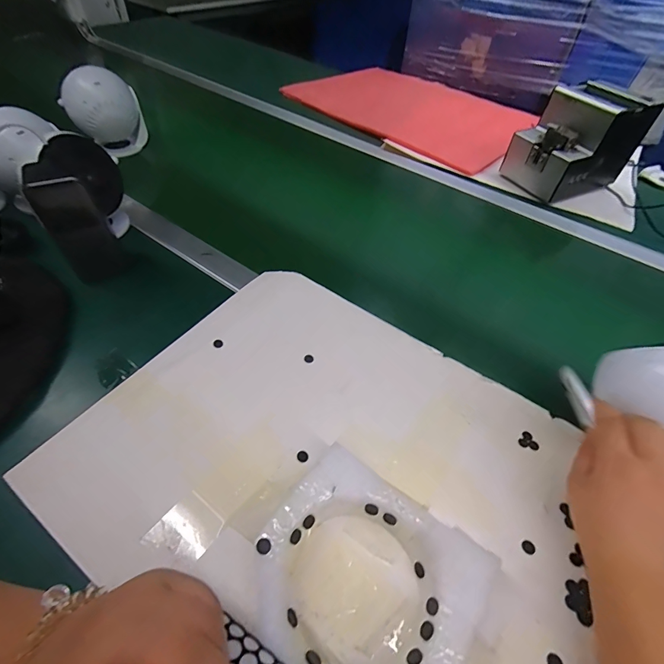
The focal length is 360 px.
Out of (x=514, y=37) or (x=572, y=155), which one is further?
(x=514, y=37)

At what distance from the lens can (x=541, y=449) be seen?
0.350m

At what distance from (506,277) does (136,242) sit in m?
1.102

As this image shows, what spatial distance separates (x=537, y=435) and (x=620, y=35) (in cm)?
92.8

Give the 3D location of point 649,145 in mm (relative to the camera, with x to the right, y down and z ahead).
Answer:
(719, -422, 823)

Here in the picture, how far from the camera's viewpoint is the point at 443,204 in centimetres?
118.0

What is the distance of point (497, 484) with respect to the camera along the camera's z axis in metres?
0.328

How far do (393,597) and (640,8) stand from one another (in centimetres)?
112.1

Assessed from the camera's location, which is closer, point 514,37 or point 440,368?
point 440,368

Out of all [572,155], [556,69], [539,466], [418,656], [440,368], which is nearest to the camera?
[418,656]

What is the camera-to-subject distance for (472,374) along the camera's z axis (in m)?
0.394

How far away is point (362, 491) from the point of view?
0.915ft

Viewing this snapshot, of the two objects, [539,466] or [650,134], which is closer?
[539,466]

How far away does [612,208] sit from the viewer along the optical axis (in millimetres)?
652

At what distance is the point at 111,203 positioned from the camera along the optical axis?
50.0cm

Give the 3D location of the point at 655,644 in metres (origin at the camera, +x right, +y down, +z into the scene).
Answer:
(0.195, 0.188, 0.219)

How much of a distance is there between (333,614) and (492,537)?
0.460 feet

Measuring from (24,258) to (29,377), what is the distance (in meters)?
0.143

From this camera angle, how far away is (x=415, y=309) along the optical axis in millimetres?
1412

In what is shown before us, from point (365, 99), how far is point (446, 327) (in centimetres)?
80.4

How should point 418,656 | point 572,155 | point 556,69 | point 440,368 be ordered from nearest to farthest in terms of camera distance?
point 418,656 → point 440,368 → point 572,155 → point 556,69

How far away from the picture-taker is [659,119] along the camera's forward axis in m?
0.799

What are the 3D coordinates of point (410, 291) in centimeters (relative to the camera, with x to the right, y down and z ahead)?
(30.2, -15.6, 139.8)
